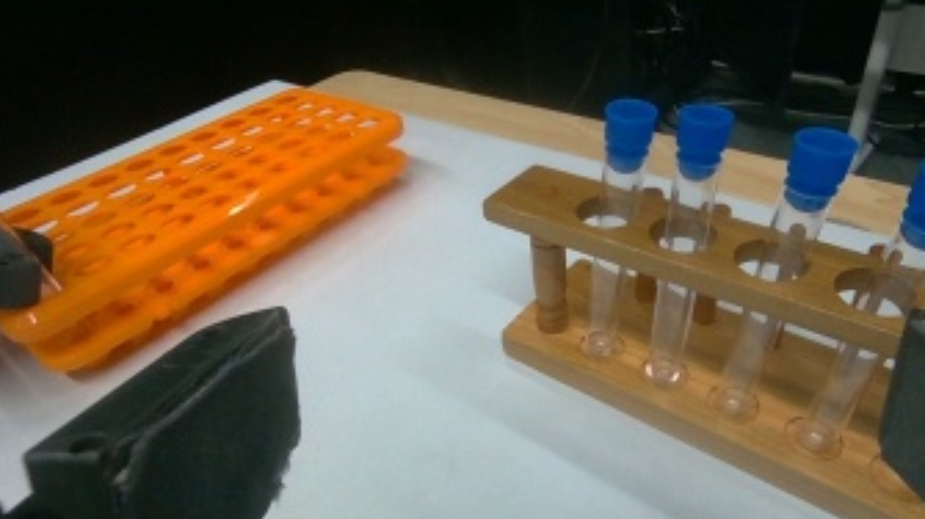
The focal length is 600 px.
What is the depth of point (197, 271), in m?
0.326
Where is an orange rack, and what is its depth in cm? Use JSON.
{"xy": [183, 216], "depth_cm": 32.3}
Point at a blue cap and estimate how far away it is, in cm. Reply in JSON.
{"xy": [630, 114], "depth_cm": 19.4}
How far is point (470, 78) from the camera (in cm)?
165.7
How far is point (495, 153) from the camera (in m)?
0.449
